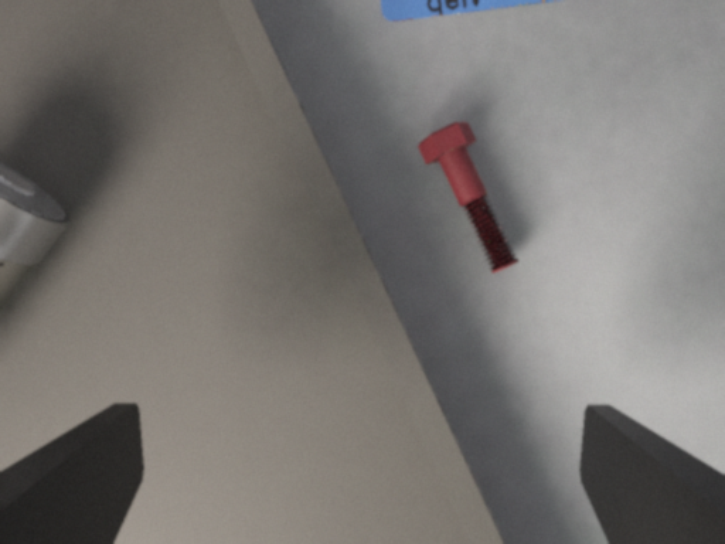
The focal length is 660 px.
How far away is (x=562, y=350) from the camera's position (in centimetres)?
17.6

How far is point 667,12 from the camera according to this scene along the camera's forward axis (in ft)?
0.569

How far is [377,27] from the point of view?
0.178 meters

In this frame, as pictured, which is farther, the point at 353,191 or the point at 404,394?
the point at 353,191

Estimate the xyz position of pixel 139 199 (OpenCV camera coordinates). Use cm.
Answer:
(-6.0, -2.0, 17.9)

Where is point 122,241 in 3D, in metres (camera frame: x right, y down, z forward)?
(-0.065, -0.008, 0.179)

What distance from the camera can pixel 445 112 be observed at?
177 millimetres

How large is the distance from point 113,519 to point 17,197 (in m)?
0.079

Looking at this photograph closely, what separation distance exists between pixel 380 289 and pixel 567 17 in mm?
89

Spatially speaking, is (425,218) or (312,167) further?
(425,218)

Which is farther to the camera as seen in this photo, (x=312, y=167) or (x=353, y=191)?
(x=353, y=191)

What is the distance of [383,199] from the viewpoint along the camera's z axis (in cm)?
17.8

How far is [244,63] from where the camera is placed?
0.580 feet

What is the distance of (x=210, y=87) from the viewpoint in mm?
177

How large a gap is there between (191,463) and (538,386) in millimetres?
96

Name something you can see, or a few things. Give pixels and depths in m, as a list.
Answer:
- bolt [467,187]: 0.167 m

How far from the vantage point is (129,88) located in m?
0.179

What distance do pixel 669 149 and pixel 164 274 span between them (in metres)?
0.138
